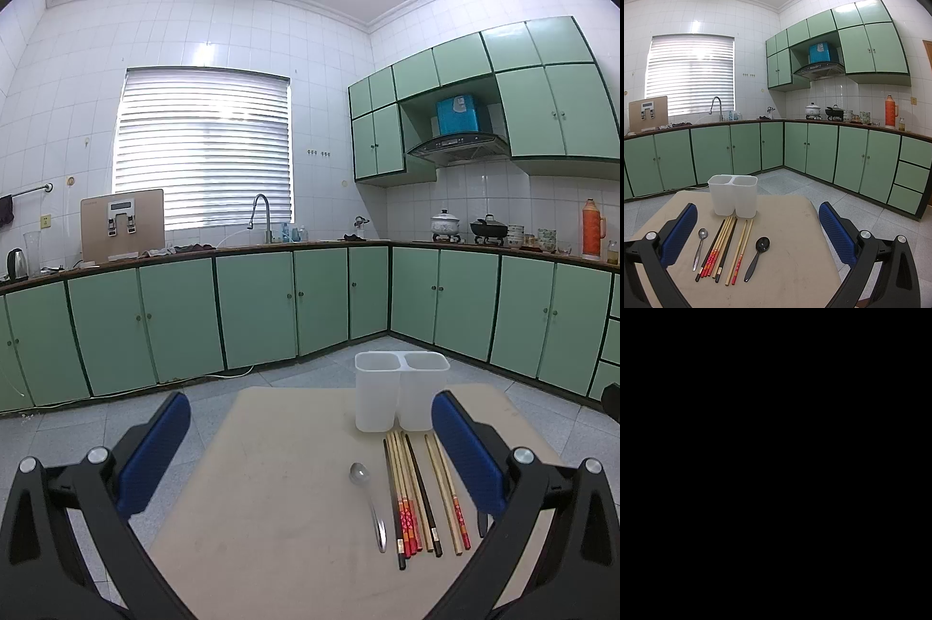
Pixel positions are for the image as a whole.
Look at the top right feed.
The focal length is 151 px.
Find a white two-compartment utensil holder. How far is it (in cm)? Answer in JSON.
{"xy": [733, 194], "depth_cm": 43.9}
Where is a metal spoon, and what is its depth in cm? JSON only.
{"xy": [700, 246], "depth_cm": 32.3}
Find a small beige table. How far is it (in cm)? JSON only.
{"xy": [795, 238], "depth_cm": 35.9}
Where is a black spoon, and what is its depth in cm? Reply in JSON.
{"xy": [758, 253], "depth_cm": 31.3}
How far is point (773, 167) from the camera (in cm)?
231.3
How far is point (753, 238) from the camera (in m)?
0.37
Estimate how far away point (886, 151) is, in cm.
102.1
